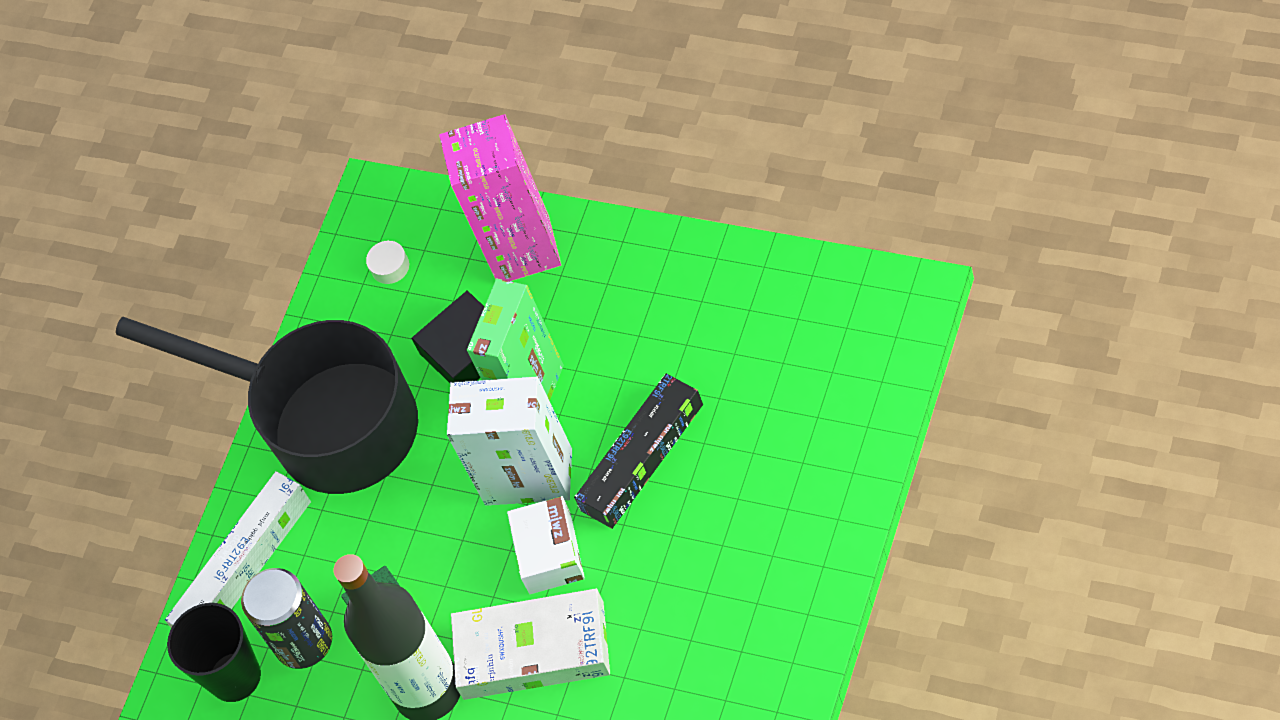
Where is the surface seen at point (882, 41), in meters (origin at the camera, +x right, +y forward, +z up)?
(0.363, 4.758, 0.477)

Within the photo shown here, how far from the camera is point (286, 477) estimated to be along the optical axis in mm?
3469

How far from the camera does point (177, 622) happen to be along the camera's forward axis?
3342mm

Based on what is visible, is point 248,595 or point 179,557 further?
point 179,557

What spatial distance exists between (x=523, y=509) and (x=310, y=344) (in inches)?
12.91

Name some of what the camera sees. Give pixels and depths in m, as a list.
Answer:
- box [451,339]: 3.520 m

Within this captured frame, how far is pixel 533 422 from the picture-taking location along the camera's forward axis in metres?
3.30

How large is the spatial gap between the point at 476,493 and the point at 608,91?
4.809ft

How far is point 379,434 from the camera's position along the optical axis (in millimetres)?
3429

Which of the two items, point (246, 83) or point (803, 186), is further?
point (246, 83)

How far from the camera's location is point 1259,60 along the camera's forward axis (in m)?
4.61

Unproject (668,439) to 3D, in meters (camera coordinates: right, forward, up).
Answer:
(0.031, 3.424, -0.086)

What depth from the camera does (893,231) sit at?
4593 mm

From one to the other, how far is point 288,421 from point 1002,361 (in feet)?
4.19

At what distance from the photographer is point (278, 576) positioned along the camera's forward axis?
130.75 inches

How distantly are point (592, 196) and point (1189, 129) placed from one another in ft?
2.89

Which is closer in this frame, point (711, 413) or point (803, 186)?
point (711, 413)

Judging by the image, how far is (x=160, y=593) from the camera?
454.6 centimetres
